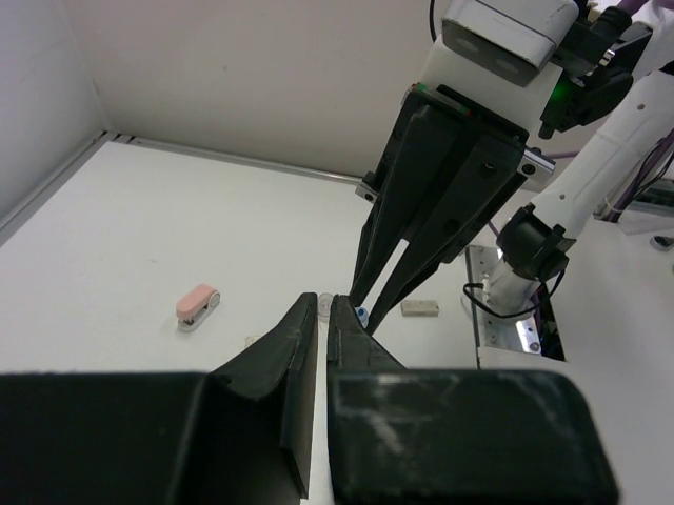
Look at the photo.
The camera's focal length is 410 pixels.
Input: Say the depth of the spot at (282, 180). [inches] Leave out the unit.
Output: 30.6
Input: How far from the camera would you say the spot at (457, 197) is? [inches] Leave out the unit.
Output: 7.7
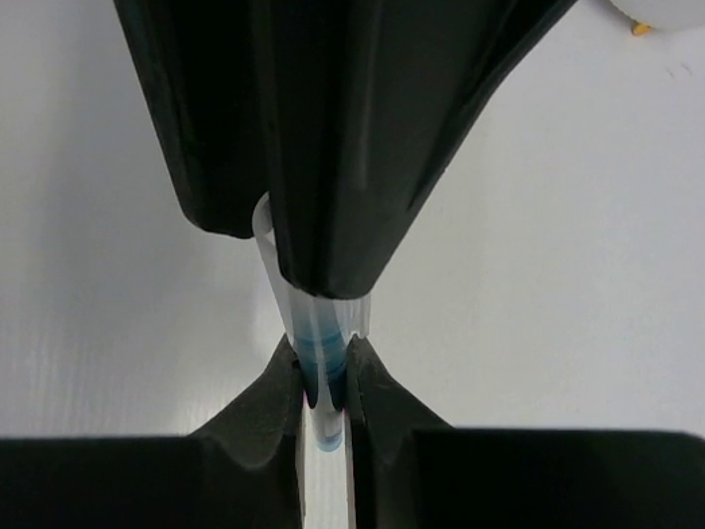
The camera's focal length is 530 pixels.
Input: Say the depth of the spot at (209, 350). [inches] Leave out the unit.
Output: 10.3
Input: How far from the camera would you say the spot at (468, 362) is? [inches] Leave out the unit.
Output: 12.2
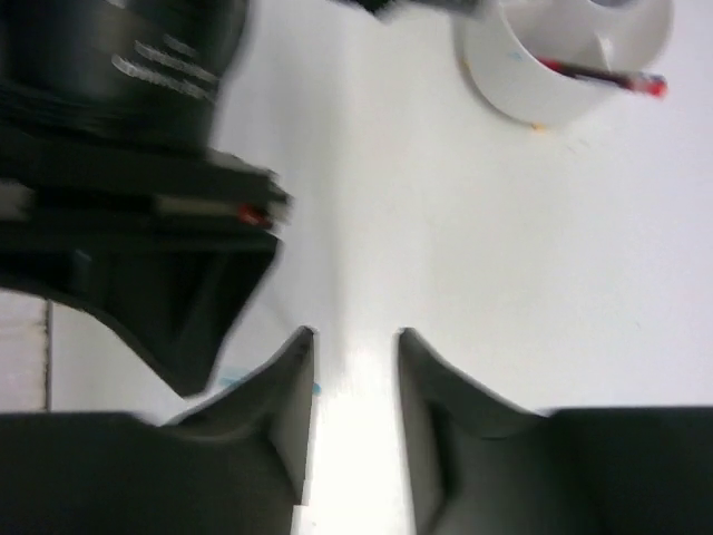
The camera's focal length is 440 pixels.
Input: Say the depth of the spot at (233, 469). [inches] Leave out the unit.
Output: 2.5
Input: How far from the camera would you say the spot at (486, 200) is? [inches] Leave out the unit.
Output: 15.7
